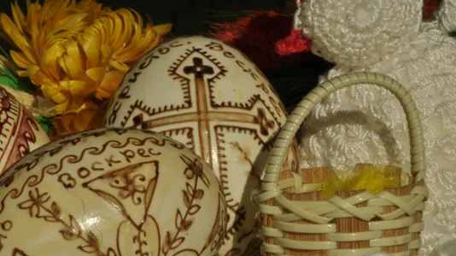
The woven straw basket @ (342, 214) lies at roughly 35.3 centimetres from the camera.
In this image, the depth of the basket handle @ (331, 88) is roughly 35.9 centimetres.
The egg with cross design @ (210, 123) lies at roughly 37.5 centimetres from the camera.
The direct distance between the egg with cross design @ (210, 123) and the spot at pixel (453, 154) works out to 6.2 centimetres.
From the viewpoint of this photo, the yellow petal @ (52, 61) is 40.9 centimetres away.
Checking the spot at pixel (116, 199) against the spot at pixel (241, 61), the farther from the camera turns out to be the spot at pixel (241, 61).
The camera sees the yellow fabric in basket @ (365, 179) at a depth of 36.9 centimetres.
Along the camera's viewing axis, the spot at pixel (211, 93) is 37.8 centimetres out.
